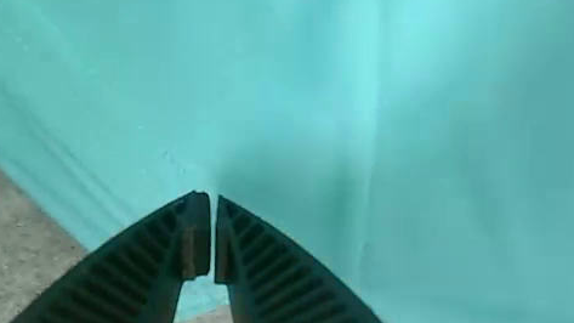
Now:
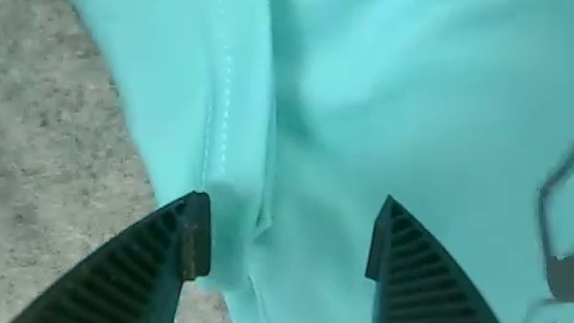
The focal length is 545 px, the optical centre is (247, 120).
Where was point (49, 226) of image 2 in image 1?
hidden
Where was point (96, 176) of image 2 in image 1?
hidden
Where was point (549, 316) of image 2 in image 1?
out of view
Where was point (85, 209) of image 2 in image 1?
hidden
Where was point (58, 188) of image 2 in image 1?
hidden
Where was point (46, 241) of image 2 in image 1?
hidden
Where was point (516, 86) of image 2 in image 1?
out of view
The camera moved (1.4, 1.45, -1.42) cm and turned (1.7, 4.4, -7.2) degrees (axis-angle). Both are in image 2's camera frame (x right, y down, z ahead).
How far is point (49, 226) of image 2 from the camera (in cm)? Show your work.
Same point in image 1: hidden, so can't triangulate
Estimated depth ≈ 16.9 cm
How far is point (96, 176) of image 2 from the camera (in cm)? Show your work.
Same point in image 1: hidden, so can't triangulate
Estimated depth ≈ 16.0 cm
